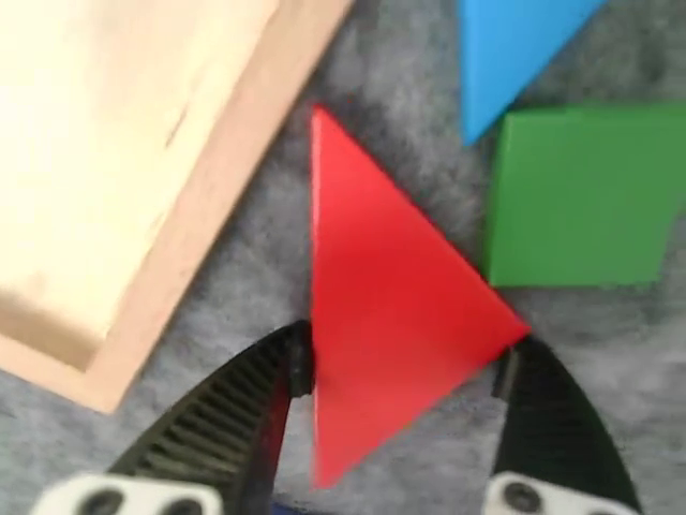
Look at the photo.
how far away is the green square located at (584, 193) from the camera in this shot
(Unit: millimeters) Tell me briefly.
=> The camera sees the green square located at (584, 193) at a depth of 92 millimeters.
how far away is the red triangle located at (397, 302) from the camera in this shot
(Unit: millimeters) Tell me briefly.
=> The camera sees the red triangle located at (397, 302) at a depth of 104 millimeters.
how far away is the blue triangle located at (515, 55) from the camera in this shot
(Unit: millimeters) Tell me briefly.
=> The camera sees the blue triangle located at (515, 55) at a depth of 81 millimeters.
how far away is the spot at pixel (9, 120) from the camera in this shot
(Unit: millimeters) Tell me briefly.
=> The camera sees the spot at pixel (9, 120) at a depth of 93 millimeters.
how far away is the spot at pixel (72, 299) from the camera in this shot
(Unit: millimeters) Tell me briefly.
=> The camera sees the spot at pixel (72, 299) at a depth of 111 millimeters.
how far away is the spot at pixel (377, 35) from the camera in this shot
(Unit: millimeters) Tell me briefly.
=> The camera sees the spot at pixel (377, 35) at a depth of 88 millimeters.
